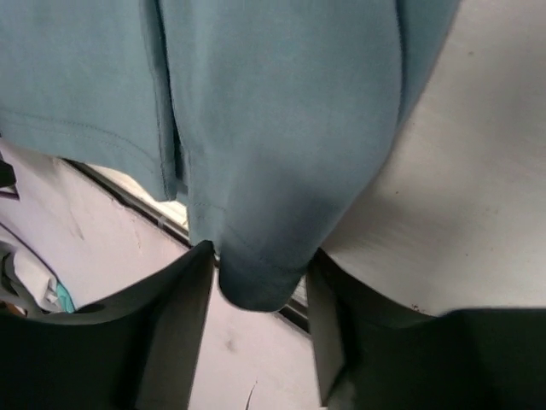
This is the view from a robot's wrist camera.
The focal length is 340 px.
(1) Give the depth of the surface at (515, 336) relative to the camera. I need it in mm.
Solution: Roughly 32 millimetres
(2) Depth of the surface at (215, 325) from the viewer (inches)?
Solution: Roughly 9.2 inches
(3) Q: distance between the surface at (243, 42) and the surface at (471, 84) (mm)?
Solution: Roughly 65 millimetres
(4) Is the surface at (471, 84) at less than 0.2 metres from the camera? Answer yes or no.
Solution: Yes
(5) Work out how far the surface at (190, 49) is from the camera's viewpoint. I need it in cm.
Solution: Roughly 11.3 centimetres
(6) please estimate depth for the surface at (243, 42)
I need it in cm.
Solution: Roughly 10.2 centimetres
